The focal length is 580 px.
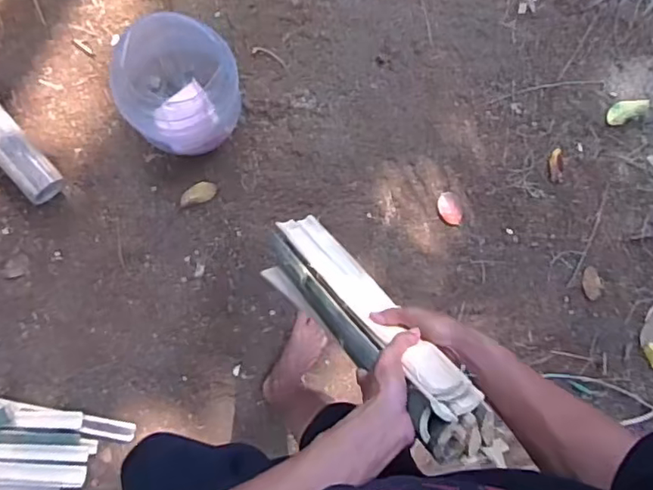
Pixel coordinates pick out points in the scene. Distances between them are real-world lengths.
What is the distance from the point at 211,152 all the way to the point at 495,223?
72.7cm

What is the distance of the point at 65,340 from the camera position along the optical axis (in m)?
1.407

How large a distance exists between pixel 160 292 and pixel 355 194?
0.529 m

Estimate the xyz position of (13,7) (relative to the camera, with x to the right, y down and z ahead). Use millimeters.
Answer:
(-752, -570, 1397)

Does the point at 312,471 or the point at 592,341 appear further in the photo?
the point at 592,341

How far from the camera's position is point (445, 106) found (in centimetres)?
146.5

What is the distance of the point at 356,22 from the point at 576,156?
0.660m

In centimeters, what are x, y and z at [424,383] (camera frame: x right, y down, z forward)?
(9.5, 13.5, 56.7)

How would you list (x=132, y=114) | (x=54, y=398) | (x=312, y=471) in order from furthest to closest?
(x=54, y=398) → (x=132, y=114) → (x=312, y=471)

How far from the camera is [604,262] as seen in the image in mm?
1498

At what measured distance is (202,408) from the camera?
1420 millimetres

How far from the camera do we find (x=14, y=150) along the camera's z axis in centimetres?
130.2

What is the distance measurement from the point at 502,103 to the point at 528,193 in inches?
9.34

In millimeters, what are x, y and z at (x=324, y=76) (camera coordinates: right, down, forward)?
(-6, -414, 1426)

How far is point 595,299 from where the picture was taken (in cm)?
148.4

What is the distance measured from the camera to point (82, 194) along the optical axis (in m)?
1.397

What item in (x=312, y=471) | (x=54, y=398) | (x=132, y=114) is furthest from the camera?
(x=54, y=398)

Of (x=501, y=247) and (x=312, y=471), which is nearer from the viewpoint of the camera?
(x=312, y=471)

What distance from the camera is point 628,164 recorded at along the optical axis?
4.944 ft

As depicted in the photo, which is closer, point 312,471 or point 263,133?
point 312,471

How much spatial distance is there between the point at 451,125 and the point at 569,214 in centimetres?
38.3

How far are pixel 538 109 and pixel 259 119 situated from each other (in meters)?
0.714

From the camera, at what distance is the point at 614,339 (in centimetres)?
150.7
